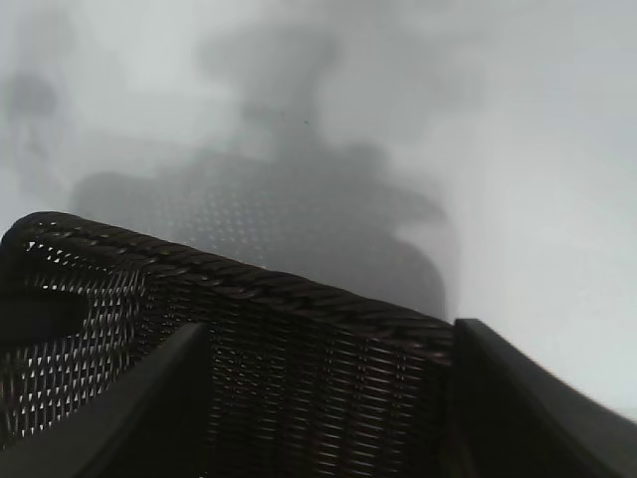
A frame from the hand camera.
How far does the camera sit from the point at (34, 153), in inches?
16.9 in
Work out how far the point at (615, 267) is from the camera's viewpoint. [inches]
11.6 in
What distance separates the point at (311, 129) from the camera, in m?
0.358 m
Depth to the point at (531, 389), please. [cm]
8.7 cm
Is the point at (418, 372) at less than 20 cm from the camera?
no
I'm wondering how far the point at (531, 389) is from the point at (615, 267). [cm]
24.7 cm
